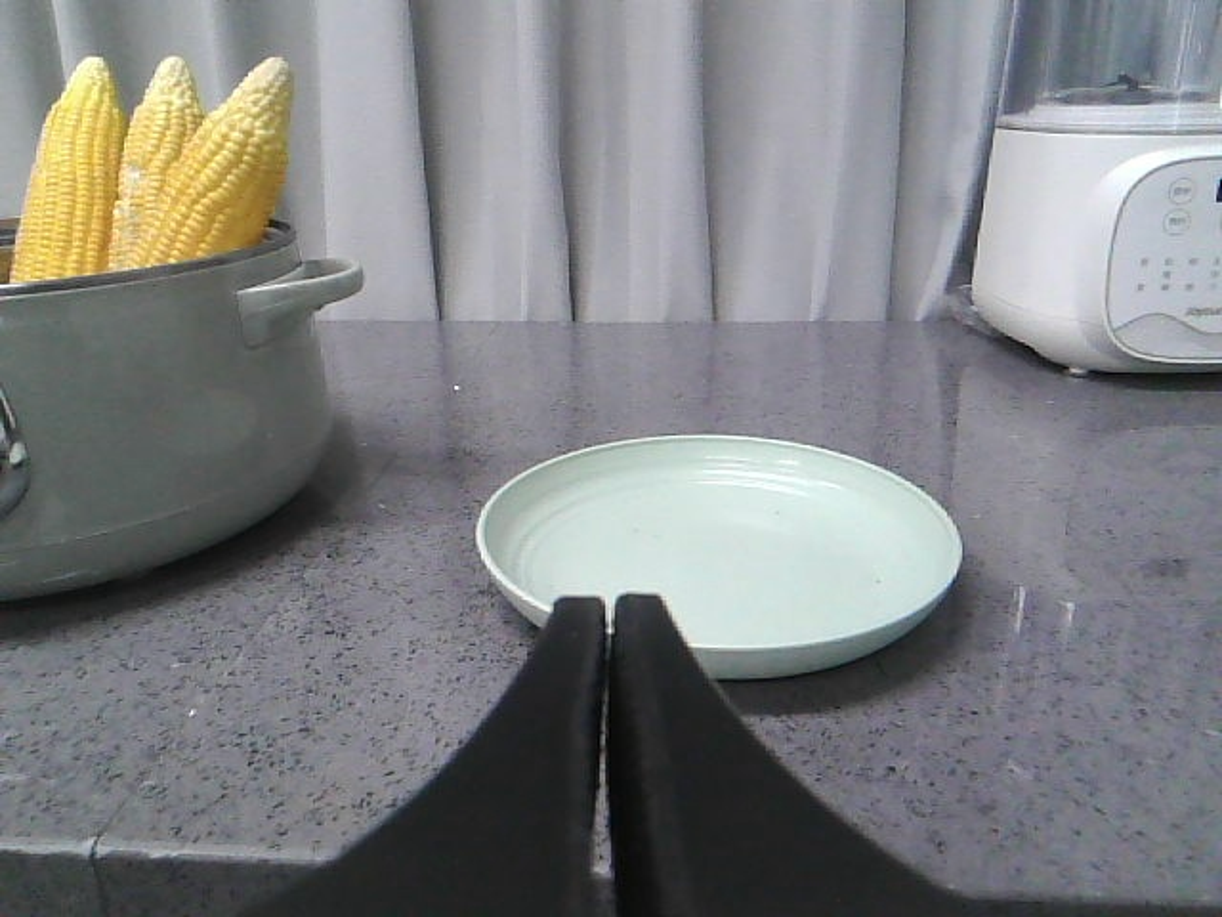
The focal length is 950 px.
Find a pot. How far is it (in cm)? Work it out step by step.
Location: (167, 409)
Edges: (144, 271), (205, 545)
Apparent size = sqrt((205 - 144)^2 + (545 - 271)^2) = 281 px
Actual size ≈ 11.8 cm
Depth = focal length * actual size / apparent size = 950 * 11.8 / 281 = 39.9 cm
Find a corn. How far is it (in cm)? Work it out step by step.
Location: (167, 119)
Edges: (111, 237), (189, 71)
Apparent size = sqrt((189 - 111)^2 + (237 - 71)^2) = 183 px
Actual size ≈ 9.9 cm
Depth = focal length * actual size / apparent size = 950 * 9.9 / 183 = 51.4 cm
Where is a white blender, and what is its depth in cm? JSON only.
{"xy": [1096, 272], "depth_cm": 61.7}
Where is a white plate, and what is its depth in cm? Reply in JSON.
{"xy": [791, 554], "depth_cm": 41.1}
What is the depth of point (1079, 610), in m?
0.381
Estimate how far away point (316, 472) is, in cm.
52.9
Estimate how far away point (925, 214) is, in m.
0.814
